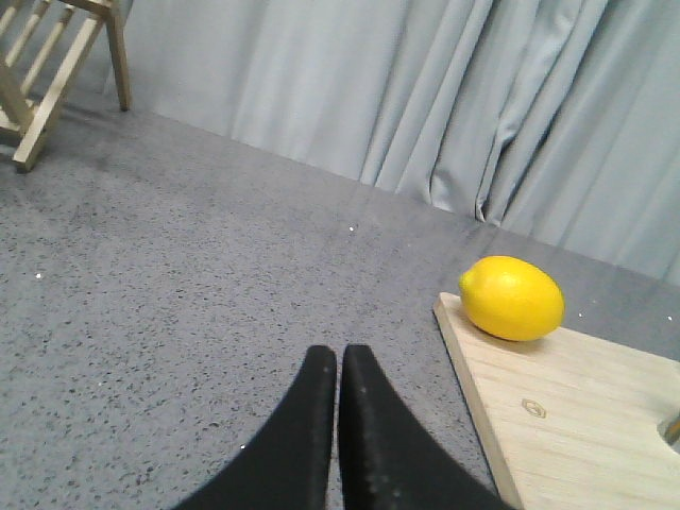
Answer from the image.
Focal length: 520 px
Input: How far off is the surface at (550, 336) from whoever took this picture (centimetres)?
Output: 47.3
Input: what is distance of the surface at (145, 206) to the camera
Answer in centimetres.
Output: 47.4
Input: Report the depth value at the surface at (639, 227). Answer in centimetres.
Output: 83.1
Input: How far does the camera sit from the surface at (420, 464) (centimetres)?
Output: 7.2
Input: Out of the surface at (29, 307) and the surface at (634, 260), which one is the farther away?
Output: surface at (634, 260)
